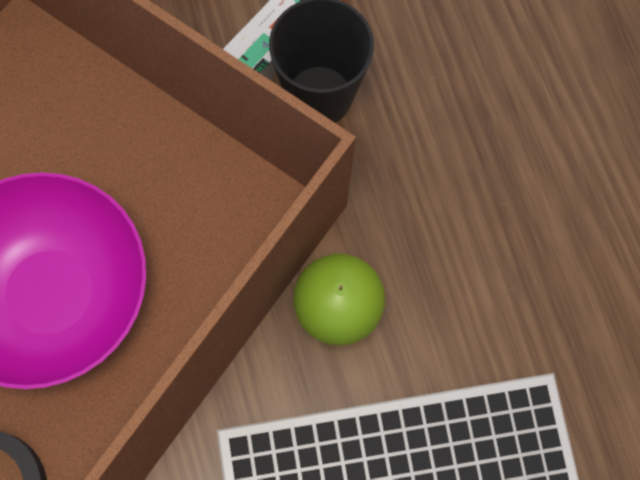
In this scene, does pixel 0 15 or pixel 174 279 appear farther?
pixel 0 15

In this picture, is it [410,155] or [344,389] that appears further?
[410,155]

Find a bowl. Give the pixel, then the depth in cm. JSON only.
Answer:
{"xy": [63, 278], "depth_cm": 92.8}

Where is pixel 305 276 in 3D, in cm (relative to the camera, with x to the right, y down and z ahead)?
(-1.2, 3.1, 87.7)

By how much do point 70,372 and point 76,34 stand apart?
341mm

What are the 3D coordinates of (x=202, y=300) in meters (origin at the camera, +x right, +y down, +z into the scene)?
(-0.107, 0.055, 0.928)

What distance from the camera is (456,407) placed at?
89.0 cm

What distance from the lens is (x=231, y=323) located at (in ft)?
2.646

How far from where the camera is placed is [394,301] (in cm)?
93.4

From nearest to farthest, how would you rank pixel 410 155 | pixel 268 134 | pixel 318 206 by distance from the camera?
pixel 318 206
pixel 268 134
pixel 410 155

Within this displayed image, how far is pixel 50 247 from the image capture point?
935mm

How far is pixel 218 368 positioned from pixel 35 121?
306 mm

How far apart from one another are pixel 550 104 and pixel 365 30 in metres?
0.213

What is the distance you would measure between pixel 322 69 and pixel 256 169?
0.397 feet

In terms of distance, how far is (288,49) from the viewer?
0.942 metres

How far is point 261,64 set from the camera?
0.956m

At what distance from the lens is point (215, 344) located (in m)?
0.800

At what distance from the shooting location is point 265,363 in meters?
0.916
